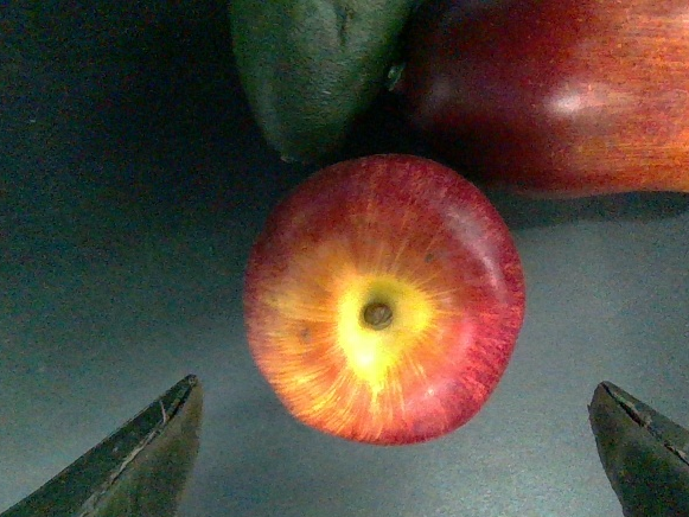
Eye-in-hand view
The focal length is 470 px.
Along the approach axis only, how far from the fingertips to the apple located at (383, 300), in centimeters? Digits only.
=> 1.9
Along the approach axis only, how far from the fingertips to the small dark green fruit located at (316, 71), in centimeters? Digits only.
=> 6.2
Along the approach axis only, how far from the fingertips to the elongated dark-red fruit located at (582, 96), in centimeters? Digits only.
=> 4.8
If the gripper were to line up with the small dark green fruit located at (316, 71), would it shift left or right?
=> left
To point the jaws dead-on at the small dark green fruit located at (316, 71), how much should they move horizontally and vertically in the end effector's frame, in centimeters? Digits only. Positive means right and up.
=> -1.9, 5.7
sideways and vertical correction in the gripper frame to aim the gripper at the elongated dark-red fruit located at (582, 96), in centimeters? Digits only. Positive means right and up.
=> 4.8, 5.3
